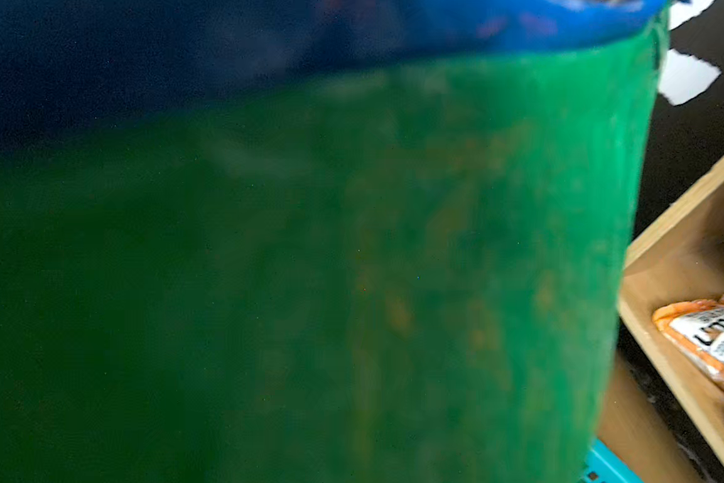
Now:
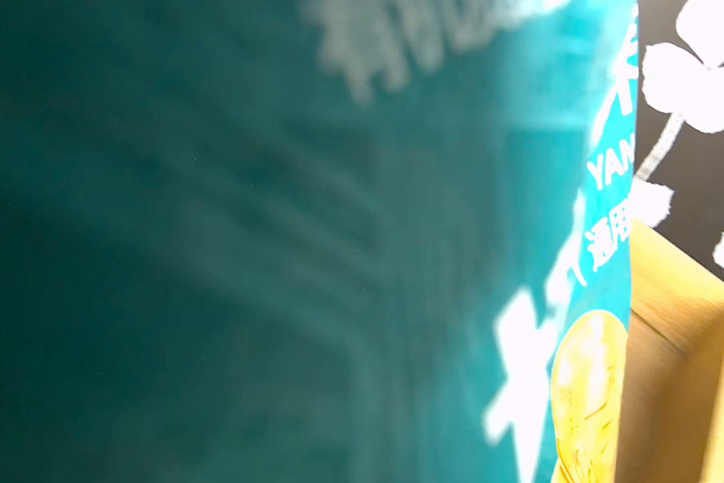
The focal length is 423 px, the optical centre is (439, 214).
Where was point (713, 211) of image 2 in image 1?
out of view
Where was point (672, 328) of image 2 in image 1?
out of view
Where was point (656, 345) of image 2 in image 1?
out of view
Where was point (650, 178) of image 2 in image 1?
out of view
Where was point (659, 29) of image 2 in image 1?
out of view
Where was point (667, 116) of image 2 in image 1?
out of view
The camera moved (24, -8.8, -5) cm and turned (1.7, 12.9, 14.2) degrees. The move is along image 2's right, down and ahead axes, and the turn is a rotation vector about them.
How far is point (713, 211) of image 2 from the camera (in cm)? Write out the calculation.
Match in image 1: out of view, so can't triangulate
Depth by eye ≈ 55.1 cm
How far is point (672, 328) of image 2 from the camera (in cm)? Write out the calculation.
Match in image 1: out of view, so can't triangulate
Depth by eye ≈ 43.2 cm
